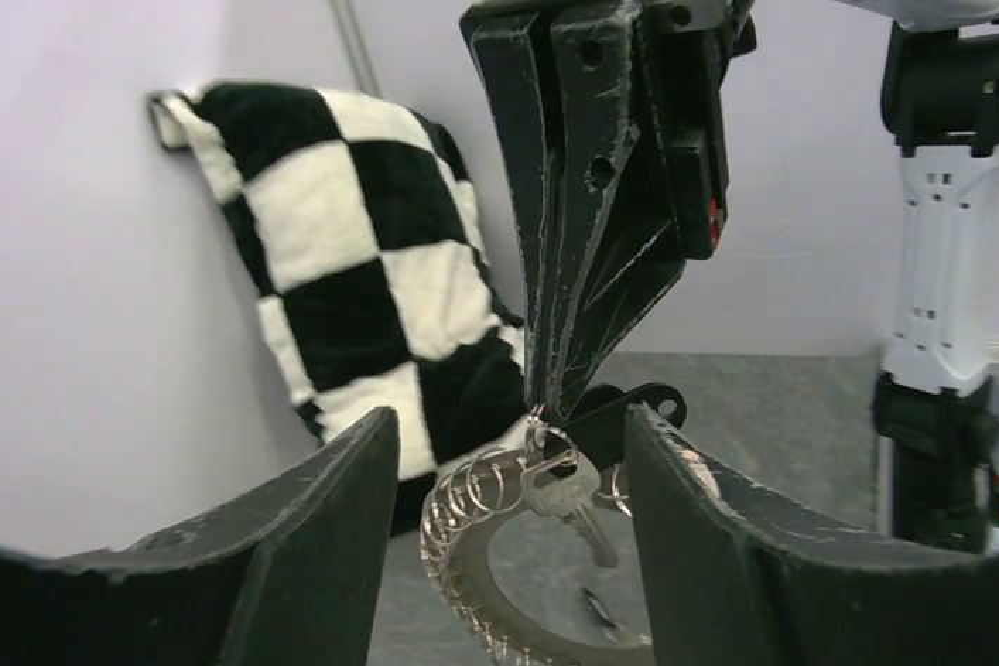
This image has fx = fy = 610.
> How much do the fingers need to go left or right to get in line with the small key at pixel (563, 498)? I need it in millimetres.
right by 17mm
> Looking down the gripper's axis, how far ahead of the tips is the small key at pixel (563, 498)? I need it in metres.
around 0.006m
